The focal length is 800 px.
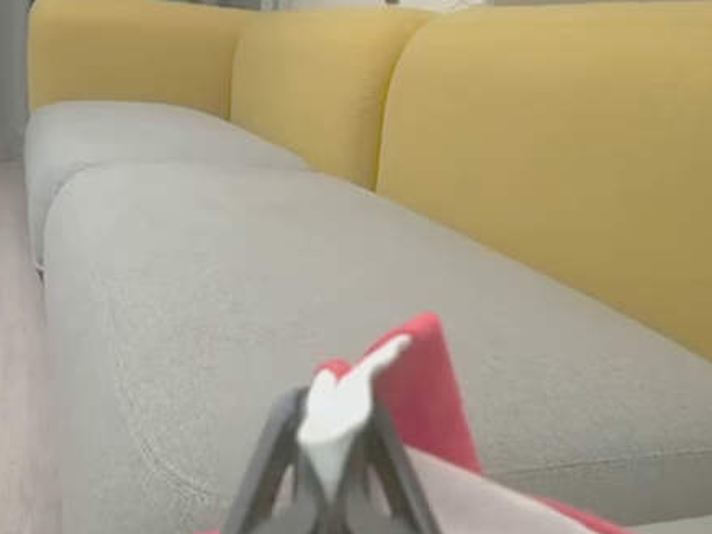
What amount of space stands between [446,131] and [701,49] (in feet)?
1.718

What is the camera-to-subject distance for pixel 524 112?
45.22 inches

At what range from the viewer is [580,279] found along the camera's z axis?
1.008m

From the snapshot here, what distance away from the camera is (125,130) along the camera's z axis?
183.2cm

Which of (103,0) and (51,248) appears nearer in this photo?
(51,248)

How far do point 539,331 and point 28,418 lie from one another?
857 millimetres

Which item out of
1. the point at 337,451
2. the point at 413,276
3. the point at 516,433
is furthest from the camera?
the point at 413,276

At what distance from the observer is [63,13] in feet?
8.270

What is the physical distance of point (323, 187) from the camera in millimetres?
1329

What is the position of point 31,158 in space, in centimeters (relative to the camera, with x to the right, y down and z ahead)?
(-80.1, -26.9, 198.1)

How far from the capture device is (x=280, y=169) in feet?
4.895

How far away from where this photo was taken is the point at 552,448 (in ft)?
1.783

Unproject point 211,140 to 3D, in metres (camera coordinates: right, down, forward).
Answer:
(-0.321, -0.281, 1.811)

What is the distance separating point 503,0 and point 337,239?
42.29 inches

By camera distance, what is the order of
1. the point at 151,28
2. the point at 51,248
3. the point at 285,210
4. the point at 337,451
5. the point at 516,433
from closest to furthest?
the point at 337,451 → the point at 516,433 → the point at 285,210 → the point at 51,248 → the point at 151,28

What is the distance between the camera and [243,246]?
88.1 cm

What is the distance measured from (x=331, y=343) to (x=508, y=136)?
661 mm

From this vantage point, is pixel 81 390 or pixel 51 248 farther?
pixel 51 248

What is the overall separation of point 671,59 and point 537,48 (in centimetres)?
26.6

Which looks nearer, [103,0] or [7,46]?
[103,0]

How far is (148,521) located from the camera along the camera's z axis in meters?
0.475

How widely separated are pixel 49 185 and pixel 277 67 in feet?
2.784

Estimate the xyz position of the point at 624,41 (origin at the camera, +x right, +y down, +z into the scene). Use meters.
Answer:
(0.320, -0.267, 0.996)
